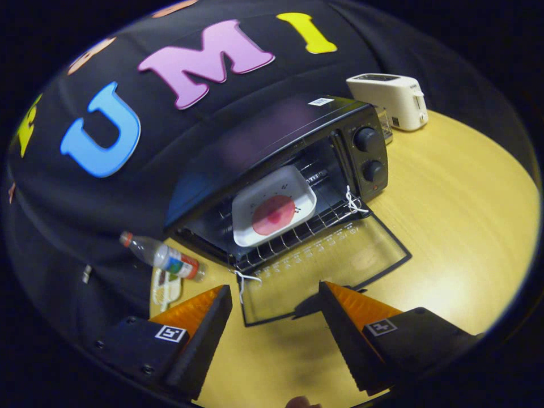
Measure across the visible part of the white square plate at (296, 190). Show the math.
Physical size ~ 14.7 cm
Edges: (232, 228), (309, 185)
Size in pixels = sqrt((309 - 232)**2 + (228 - 185)**2) = 88 px
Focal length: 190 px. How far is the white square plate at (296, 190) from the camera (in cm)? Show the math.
Distance = focal length * physical size / size in pixels = 190 * 14.7 / 88 = 31.7 cm
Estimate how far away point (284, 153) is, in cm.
18.0
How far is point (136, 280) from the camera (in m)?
0.56
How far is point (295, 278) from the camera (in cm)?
28.2
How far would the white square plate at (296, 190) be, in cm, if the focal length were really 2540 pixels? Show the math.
Distance = focal length * physical size / size in pixels = 2540 * 14.7 / 88 = 424.3 cm
